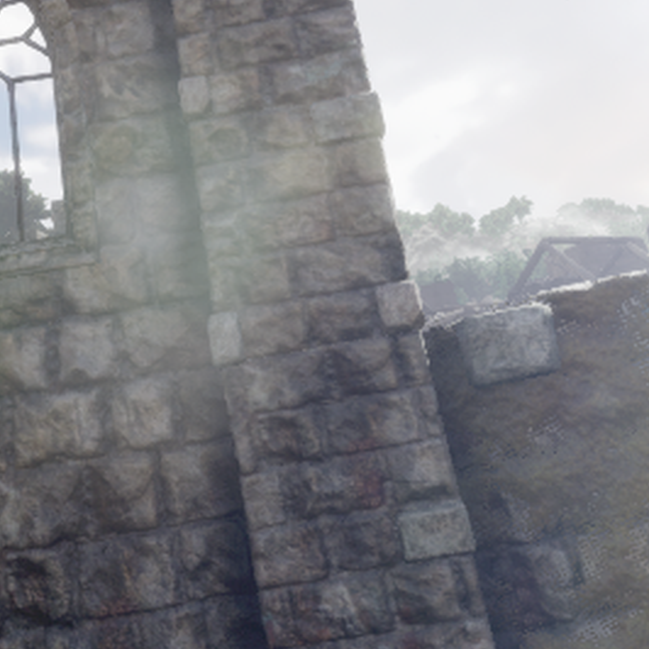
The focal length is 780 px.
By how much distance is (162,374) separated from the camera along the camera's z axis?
5423 millimetres

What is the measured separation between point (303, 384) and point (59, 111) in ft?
9.41

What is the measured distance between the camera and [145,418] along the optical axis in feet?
17.7

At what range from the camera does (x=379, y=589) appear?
5030mm

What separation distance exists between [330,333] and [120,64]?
258 centimetres

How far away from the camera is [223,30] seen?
17.3 feet

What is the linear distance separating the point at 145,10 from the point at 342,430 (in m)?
3.41

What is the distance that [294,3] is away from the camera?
5283 millimetres

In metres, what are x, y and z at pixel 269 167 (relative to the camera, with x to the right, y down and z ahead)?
(-0.38, -1.09, 5.20)

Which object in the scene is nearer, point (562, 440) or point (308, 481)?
point (308, 481)

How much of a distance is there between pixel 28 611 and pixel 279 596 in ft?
5.41

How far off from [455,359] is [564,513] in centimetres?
114

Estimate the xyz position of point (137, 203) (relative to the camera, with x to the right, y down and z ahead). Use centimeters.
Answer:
(-136, -89, 550)

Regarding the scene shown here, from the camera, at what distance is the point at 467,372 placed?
17.8 feet

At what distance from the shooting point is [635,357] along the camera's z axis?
542 cm

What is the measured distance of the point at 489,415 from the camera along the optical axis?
541 centimetres

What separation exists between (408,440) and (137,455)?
1.79m

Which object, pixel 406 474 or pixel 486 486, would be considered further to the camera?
pixel 486 486

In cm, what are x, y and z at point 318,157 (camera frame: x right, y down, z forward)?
(-5, -116, 521)

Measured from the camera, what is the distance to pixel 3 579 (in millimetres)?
5313
